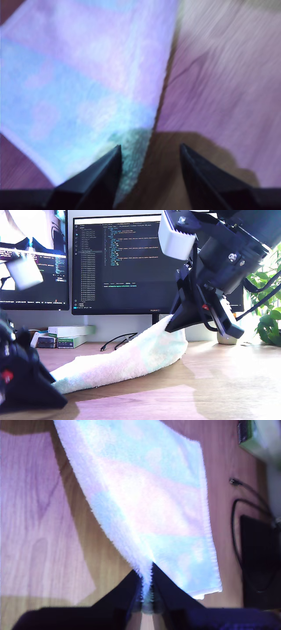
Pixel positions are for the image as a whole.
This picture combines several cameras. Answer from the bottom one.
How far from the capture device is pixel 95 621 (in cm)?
5.3

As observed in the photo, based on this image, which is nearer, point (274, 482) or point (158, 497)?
point (158, 497)

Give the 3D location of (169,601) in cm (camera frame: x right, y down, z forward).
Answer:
(1.1, 3.1, 8.3)

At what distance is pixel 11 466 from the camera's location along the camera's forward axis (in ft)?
0.53

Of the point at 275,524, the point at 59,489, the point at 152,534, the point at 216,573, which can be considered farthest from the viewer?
the point at 275,524

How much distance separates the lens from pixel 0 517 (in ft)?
0.51

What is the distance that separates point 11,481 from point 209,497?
0.915 ft

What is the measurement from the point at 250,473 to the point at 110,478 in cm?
37.1

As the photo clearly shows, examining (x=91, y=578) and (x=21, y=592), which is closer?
(x=21, y=592)

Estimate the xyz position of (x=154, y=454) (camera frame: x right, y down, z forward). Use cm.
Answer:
(1.4, -9.2, 25.5)

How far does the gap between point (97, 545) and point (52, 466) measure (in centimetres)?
8.5

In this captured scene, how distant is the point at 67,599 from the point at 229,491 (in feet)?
1.10

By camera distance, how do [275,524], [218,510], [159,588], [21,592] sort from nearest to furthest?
[159,588], [21,592], [218,510], [275,524]

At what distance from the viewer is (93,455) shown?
20.2cm

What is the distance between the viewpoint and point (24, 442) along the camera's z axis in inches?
6.72

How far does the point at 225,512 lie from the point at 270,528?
0.18 m

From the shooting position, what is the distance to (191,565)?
265 mm

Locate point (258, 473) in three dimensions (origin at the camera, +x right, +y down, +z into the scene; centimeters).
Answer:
(27.7, -12.7, 47.9)

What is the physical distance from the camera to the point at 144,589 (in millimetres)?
106

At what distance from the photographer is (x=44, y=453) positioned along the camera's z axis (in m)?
0.18

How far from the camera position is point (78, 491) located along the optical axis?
0.20 meters

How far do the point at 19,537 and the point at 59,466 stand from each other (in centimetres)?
7.4

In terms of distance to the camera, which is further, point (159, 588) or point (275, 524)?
point (275, 524)
